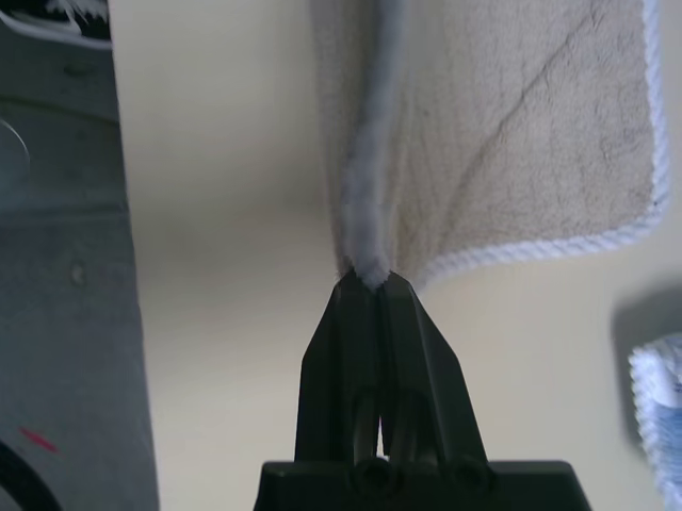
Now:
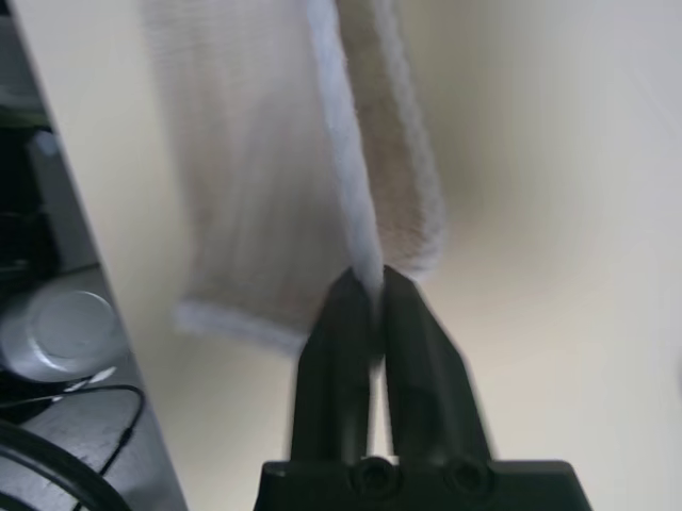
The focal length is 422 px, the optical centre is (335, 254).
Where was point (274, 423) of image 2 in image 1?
[284, 297]
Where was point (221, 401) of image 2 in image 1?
[232, 264]
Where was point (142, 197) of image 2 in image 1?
[203, 26]
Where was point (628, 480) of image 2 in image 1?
[575, 397]
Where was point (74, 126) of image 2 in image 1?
out of view
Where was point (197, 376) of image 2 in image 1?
[212, 232]
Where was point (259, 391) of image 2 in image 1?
[278, 260]
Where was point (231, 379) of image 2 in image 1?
[251, 242]
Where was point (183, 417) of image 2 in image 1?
[182, 275]
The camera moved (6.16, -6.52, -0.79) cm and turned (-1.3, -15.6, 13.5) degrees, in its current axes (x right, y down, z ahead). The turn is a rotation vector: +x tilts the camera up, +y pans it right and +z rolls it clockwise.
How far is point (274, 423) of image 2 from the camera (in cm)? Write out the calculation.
Same point in image 1: (284, 297)
Lens distortion: small
With the camera's turn undone = (284, 297) rotated by (1.3, 15.6, -13.5) degrees = (409, 285)
Shift in y = 285 - 423 = -138 px
Pixels from centre = 285 - 254 = 31 px
Depth = (focal length * move down - pixels from centre * move ahead) / shift = (422 * (-6.52) - 31 * (-0.79)) / (-138) = (-2751.44 - (-24.49)) / (-138) = -2726.95 / (-138) = 19.8 cm
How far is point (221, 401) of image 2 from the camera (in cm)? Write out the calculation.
Same point in image 1: (232, 264)
Lens distortion: small
With the camera's turn undone = (232, 264) rotated by (1.3, 15.6, -13.5) degrees = (352, 264)
Shift in y = 264 - 401 = -137 px
Pixels from centre = 264 - 254 = 10 px
Depth = (focal length * move down - pixels from centre * move ahead) / shift = (422 * (-6.52) - 10 * (-0.79)) / (-137) = (-2751.44 - (-7.9)) / (-137) = -2743.54 / (-137) = 20.0 cm
